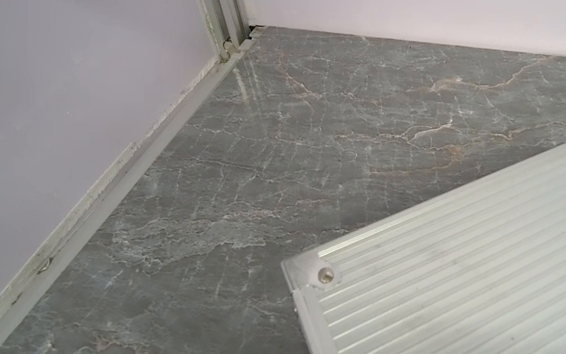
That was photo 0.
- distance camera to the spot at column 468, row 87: 0.317 m.
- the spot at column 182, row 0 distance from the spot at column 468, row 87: 0.297 m.
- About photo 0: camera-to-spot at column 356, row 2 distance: 0.424 m.
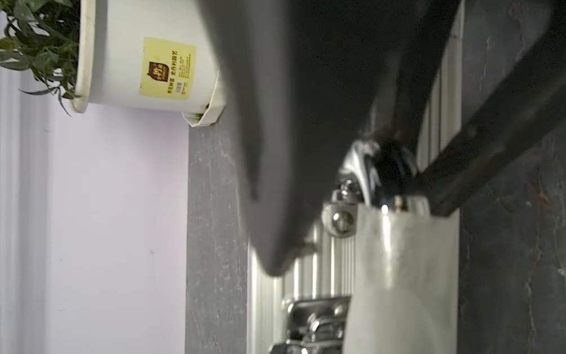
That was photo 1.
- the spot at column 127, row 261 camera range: 0.633 m.
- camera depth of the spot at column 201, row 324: 0.561 m.
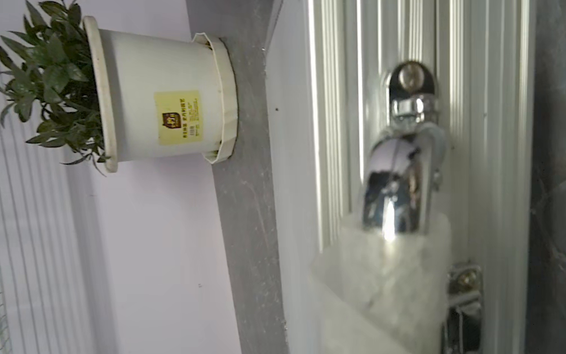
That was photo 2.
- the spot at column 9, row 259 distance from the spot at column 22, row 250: 0.017 m.
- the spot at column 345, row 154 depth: 0.087 m.
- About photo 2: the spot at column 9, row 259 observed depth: 0.611 m.
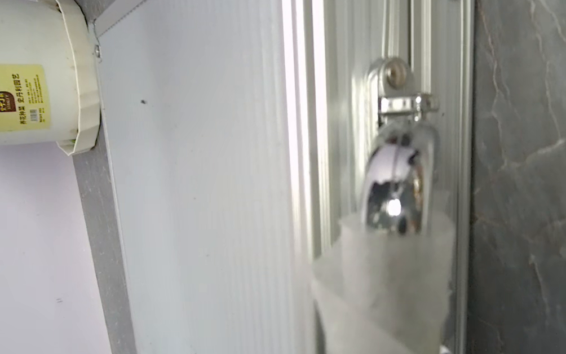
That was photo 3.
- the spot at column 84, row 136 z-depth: 0.483 m.
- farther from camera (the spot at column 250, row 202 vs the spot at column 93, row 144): The spot at column 93, row 144.
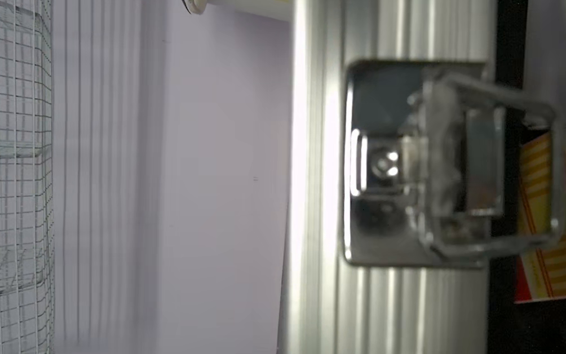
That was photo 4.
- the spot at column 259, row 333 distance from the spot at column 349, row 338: 0.605 m.
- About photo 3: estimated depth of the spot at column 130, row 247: 0.251 m.
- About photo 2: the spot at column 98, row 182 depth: 0.657 m.
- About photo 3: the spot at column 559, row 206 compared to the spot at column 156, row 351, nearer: The spot at column 559, row 206.
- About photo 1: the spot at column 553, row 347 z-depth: 0.149 m.
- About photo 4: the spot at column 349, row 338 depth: 0.063 m.
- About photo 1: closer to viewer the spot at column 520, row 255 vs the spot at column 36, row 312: The spot at column 520, row 255.
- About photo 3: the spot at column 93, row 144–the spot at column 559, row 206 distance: 0.492 m.
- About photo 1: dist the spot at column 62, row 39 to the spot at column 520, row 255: 0.445 m.
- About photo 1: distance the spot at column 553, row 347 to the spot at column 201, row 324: 0.486 m.
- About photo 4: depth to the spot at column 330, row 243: 0.064 m.
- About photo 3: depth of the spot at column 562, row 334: 0.110 m.
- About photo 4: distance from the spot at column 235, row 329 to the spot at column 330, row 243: 0.596 m.
